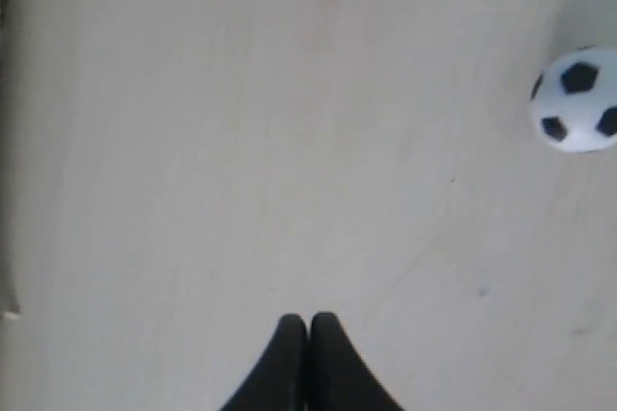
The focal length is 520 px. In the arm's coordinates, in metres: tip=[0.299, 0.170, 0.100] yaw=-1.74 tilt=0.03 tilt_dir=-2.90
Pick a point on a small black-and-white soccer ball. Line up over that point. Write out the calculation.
Small black-and-white soccer ball: pixel (588, 97)
Going straight down, the gripper lands at: (306, 193)
Error right in the picture ≈ 0.089 m
Error up in the picture ≈ 0.047 m
Picture right, in the arm's axes = (cos(yaw), sin(yaw)) = (cos(-1.74), sin(-1.74)) = (-0.168, -0.986)
Picture up, in the arm's axes = (-sin(yaw), cos(yaw)) = (0.986, -0.168)
Move = error right × picture right + error up × picture up = 0.089 × (-0.168, -0.986) + 0.047 × (0.986, -0.168) = (0.031, -0.096) m
Goal = tip + move = (0.299, 0.170) + (0.031, -0.096) = (0.330, 0.074) m
Distance to move = √(0.031² + (-0.096)²) = 0.101 m
Lined up before the move (within 0.02 m)? 0.101 ≥ 0.02, so no
